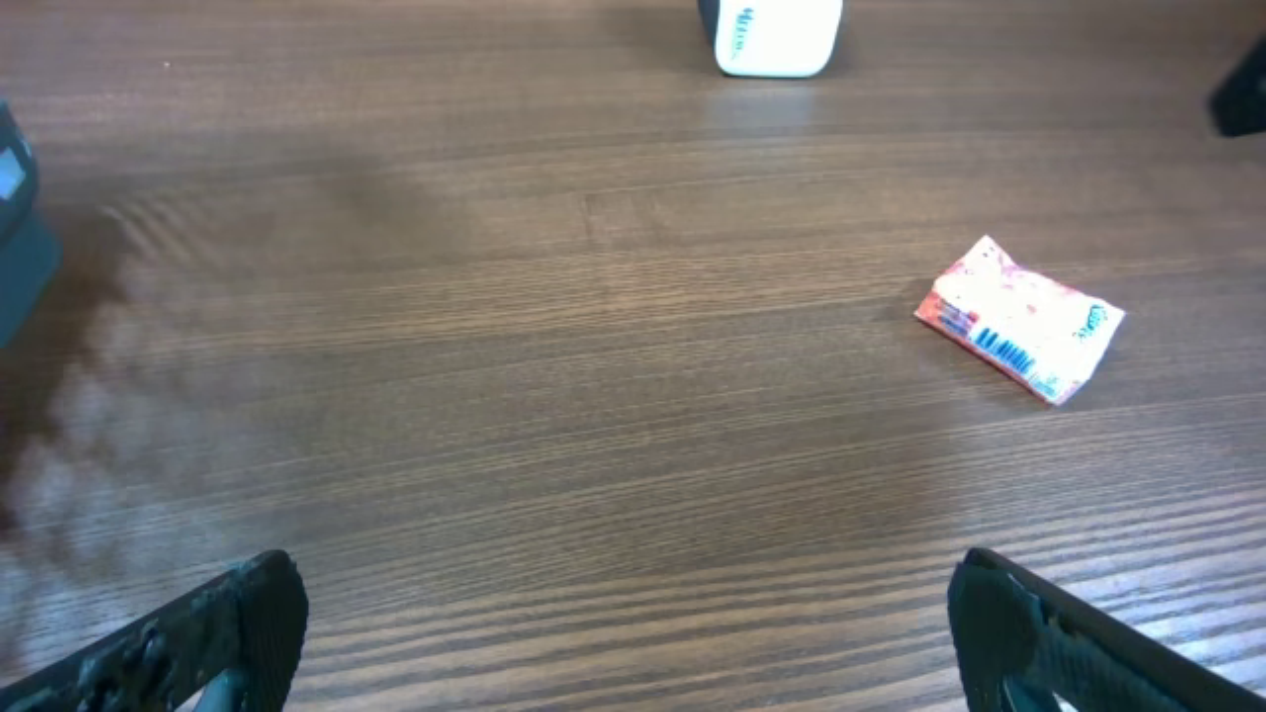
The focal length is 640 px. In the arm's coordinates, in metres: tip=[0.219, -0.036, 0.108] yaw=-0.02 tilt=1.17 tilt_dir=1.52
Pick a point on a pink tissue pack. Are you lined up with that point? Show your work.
Pink tissue pack: pixel (1021, 319)
Going straight down, the gripper lands: below the image
Offset right in the image ≈ 0.184 m
Offset up in the image ≈ 0.166 m
Image right, in the arm's axes = (cos(yaw), sin(yaw)) = (cos(-0.02), sin(-0.02)) = (1.000, -0.020)
Image up, in the arm's axes = (-sin(yaw), cos(yaw)) = (0.020, 1.000)
Move = offset right · image right + offset up · image up = 0.184 · (1.000, -0.020) + 0.166 · (0.020, 1.000) = (0.187, 0.162) m
Target = tip + move = (0.219, -0.036) + (0.187, 0.162) = (0.406, 0.126) m
Distance to move = √(0.187² + 0.162²) = 0.247 m
Lined up (within 0.02 m)? 0.247 ≥ 0.02, so no
